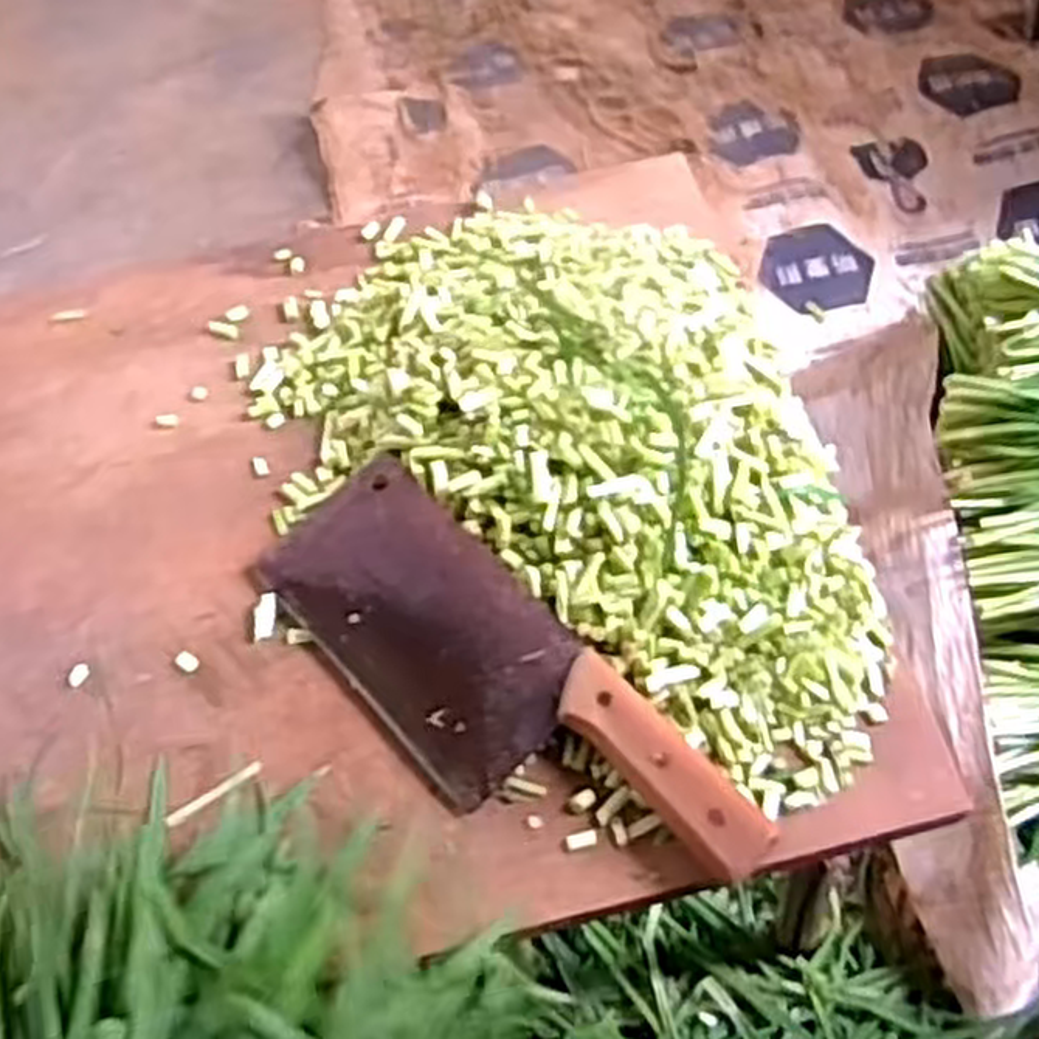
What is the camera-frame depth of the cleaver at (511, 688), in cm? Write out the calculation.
Edge pixels: (327, 497), (734, 882)
Actual size across the view ≈ 26.7 cm
Apparent size = √((734 − 327)² + (882 − 497)²) = 560 px
Focal length ≈ 1180 px
Distance = focal length × actual size ÷ apparent size = 1180 × 26.7 ÷ 560 = 56.3 cm
